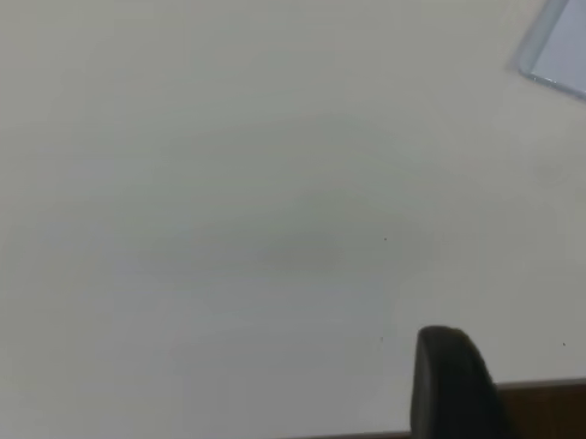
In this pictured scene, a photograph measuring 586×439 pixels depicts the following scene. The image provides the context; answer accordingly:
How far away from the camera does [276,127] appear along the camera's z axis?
54.5 cm

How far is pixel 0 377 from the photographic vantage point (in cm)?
47.1

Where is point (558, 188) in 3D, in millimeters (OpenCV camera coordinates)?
(186, -22, 524)

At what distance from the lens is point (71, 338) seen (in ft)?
1.58

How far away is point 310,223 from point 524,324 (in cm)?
15.5

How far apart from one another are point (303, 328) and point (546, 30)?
301 millimetres

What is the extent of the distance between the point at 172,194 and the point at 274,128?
0.297 ft

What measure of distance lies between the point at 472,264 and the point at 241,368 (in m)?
0.17

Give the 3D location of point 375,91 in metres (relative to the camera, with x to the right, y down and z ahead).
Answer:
(0.062, -0.097, 0.557)

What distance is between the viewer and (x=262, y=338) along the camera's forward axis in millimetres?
481

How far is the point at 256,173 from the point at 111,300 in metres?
0.14

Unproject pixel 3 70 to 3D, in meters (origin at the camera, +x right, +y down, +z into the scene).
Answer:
(-0.224, -0.116, 0.567)

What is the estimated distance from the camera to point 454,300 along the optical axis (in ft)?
1.61

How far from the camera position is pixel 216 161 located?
1.753 ft

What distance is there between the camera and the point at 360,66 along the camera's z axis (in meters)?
0.57

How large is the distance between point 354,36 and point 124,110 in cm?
18.8

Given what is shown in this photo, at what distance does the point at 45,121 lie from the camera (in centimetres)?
54.8

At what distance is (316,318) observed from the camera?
0.49 m
